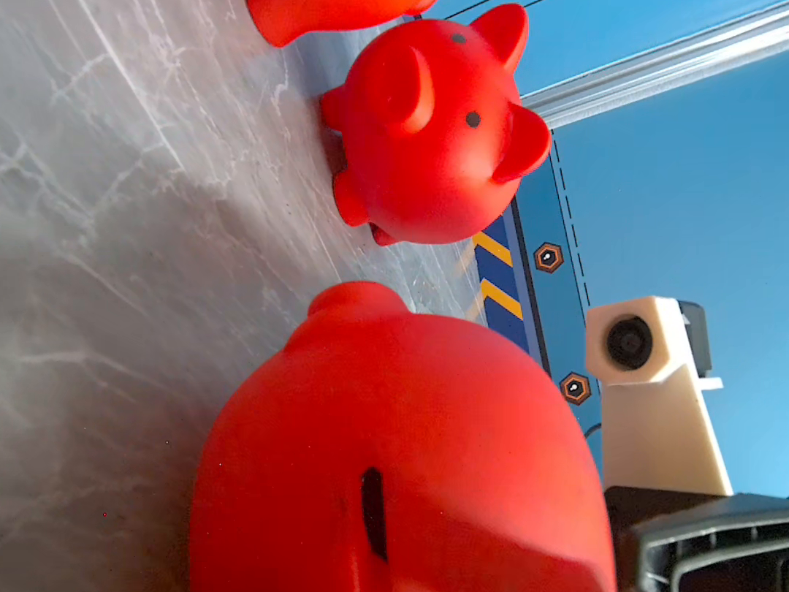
| the gripped red piggy bank located at (440, 134) depth value | 22.3 centimeters |
| the gripped red piggy bank located at (440, 134) real width | 9.2 centimeters |
